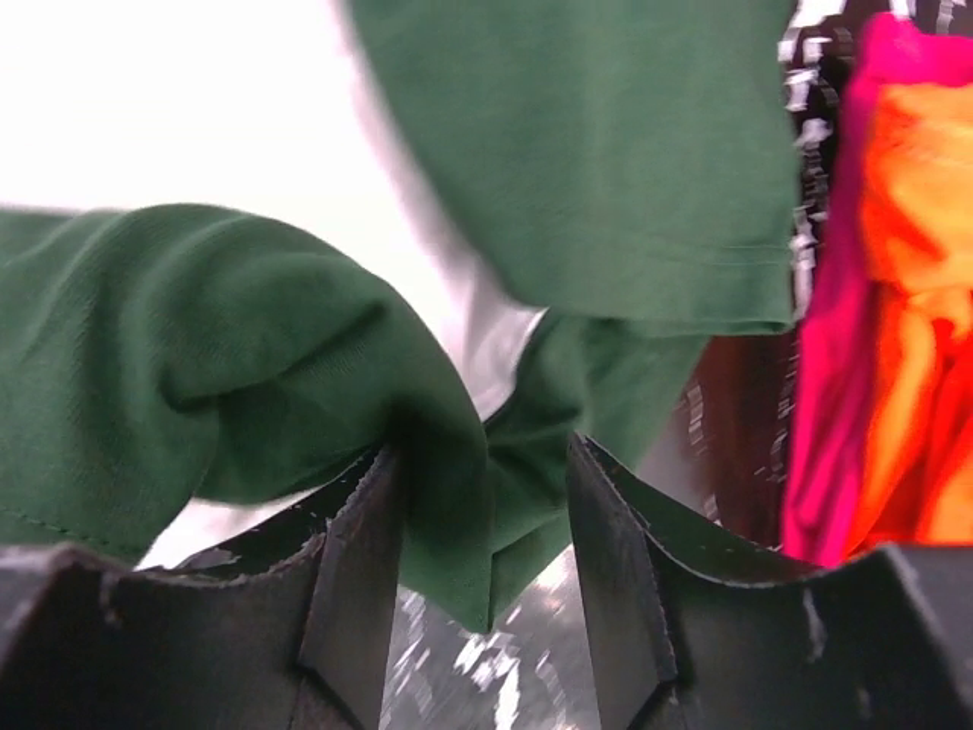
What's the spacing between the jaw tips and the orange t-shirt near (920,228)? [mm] 154
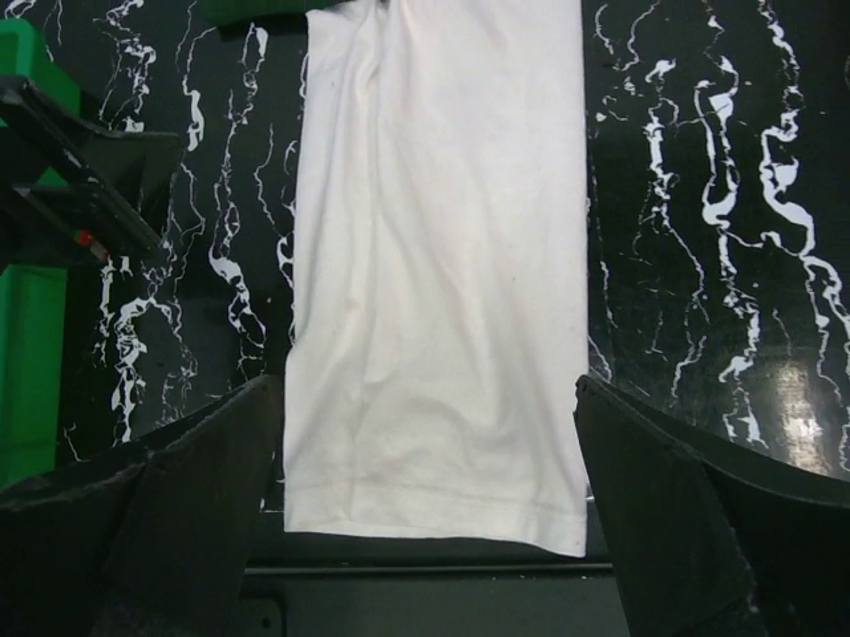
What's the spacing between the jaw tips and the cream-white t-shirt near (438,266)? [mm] 203
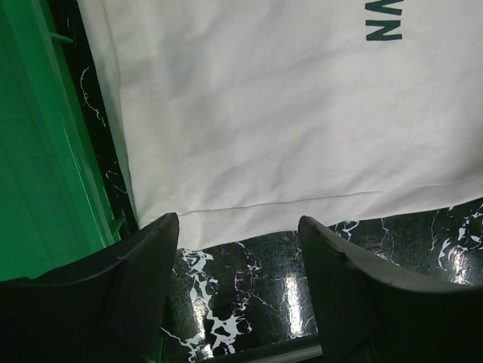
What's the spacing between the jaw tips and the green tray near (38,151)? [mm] 160
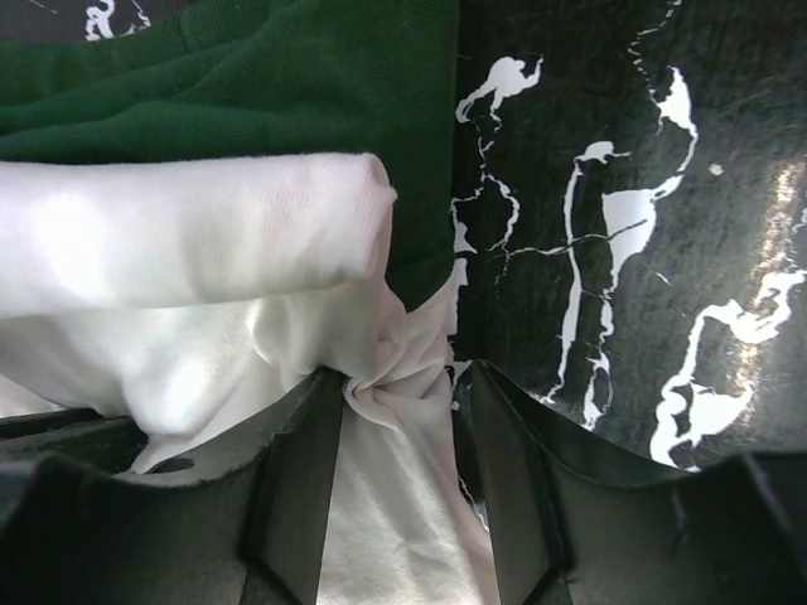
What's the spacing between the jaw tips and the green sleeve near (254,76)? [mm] 88
